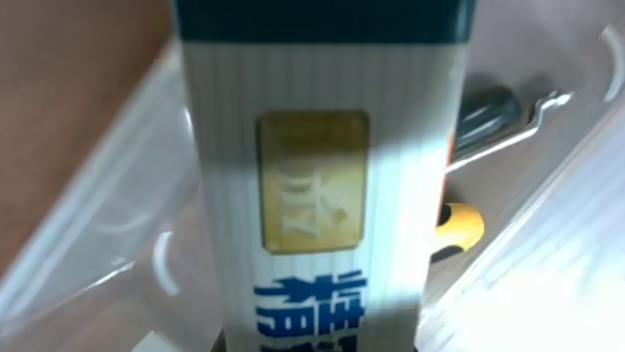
Of the point at x=567, y=63 and the point at x=35, y=105, the more remote from the camera is the point at x=35, y=105.
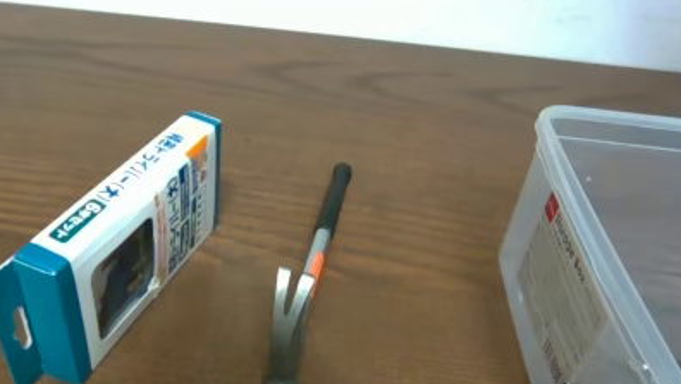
Of the container wall at x=556, y=284 and the point at x=255, y=61, the more remote from the camera is the point at x=255, y=61.
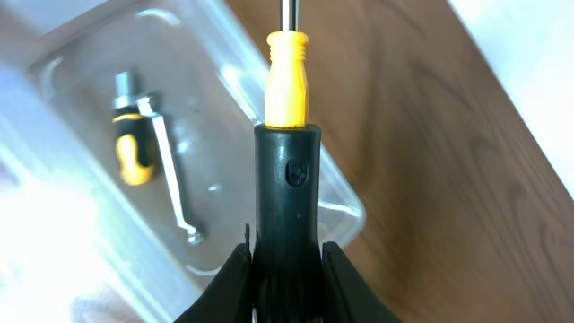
Of the point at x=397, y=257 and the screwdriver at x=287, y=135, the more remote from the camera is the point at x=397, y=257.
